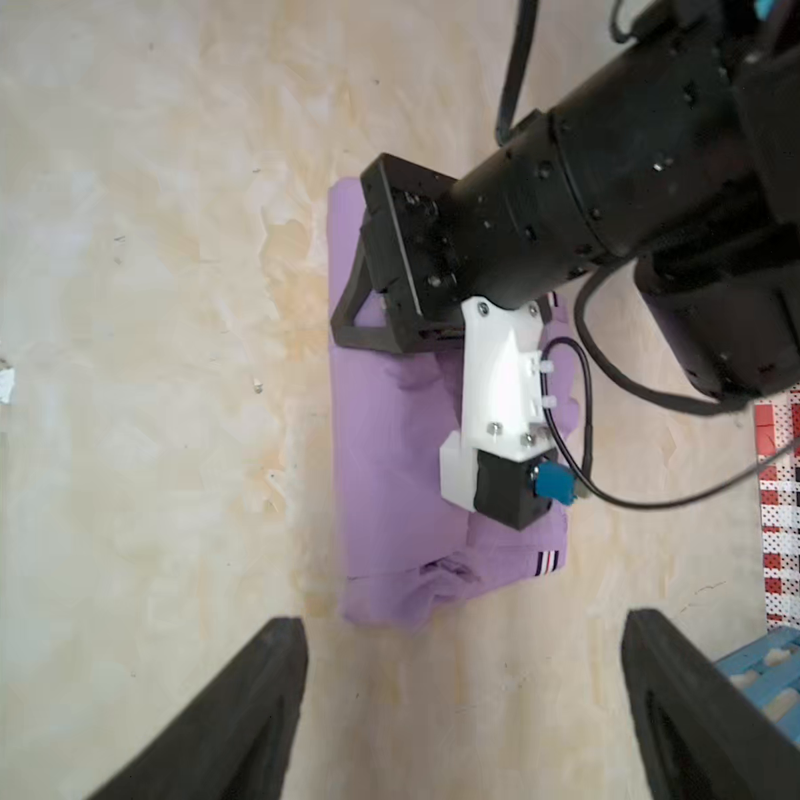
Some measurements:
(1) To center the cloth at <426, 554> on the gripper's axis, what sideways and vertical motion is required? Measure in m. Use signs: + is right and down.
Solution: (-0.020, 0.119)
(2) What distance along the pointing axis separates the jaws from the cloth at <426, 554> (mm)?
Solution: 147
